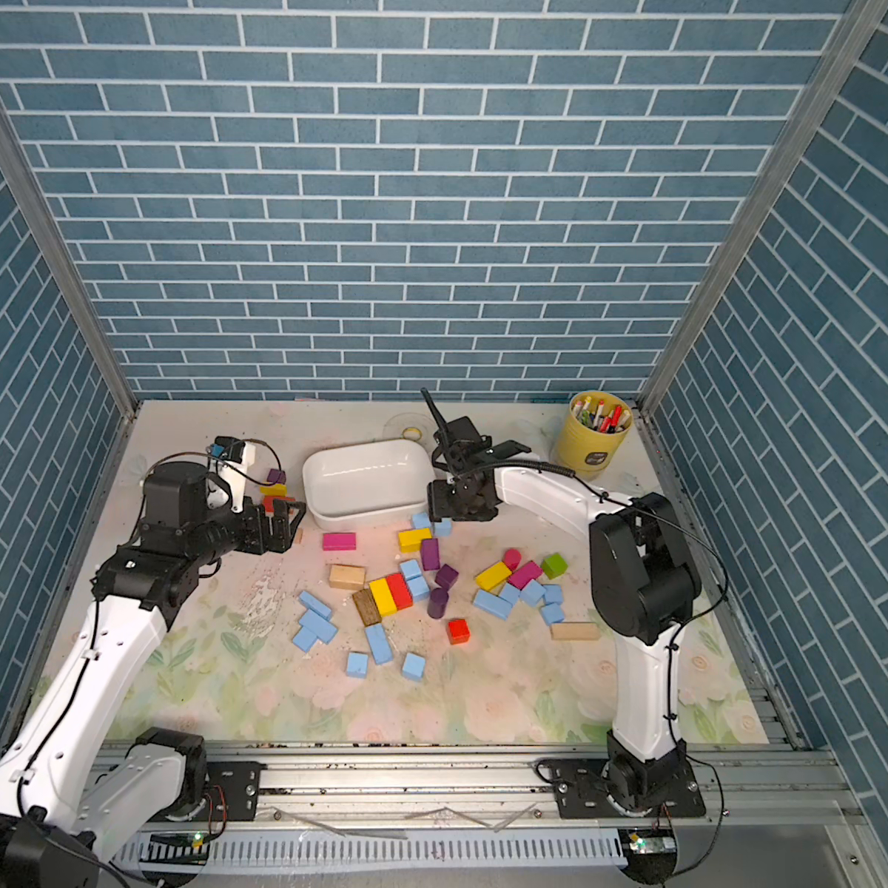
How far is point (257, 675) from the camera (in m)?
0.856
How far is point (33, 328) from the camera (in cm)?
93.2
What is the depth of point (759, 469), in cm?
92.2
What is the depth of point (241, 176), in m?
0.882
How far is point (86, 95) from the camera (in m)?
0.796
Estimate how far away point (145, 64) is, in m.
0.766
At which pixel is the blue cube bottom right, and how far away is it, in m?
(415, 667), 0.839 m
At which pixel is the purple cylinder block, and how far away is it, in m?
(436, 606), 0.915 m
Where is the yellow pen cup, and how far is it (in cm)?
(598, 422), 106.8 cm
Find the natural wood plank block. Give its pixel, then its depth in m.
(563, 632), 0.897 m
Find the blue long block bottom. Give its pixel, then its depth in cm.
(382, 650), 87.5 cm
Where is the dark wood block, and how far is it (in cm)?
(366, 606), 91.7 cm
